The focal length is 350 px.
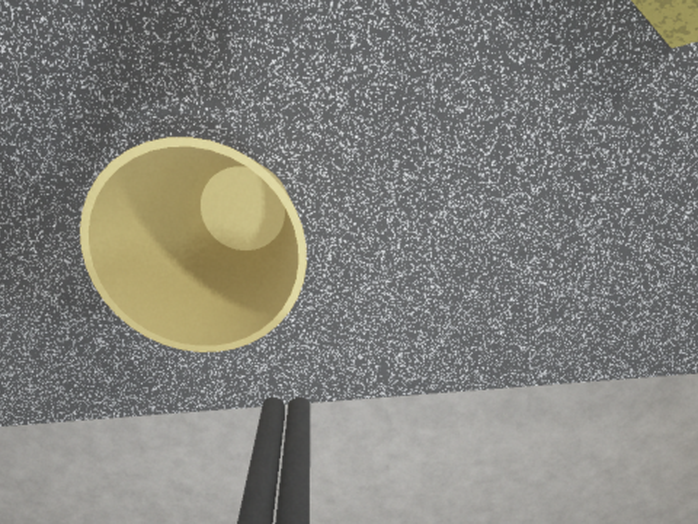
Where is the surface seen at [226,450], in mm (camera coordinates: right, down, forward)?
(-451, 677, 1202)

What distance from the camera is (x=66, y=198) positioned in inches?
8.06

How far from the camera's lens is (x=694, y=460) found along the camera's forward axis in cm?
140.0

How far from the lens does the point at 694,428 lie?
1345 millimetres

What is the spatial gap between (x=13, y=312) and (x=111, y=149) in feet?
0.476

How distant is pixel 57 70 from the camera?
0.597 feet

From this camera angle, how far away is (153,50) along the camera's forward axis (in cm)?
18.5

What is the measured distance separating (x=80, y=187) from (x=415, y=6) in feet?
0.742

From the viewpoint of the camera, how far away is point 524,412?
1.257 m

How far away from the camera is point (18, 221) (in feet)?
0.676

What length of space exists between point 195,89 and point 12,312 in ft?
0.682

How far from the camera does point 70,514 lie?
1241mm

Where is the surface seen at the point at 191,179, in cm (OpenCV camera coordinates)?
(-8.8, -4.5, 18.1)

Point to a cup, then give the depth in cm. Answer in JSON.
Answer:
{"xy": [194, 243], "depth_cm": 19.6}
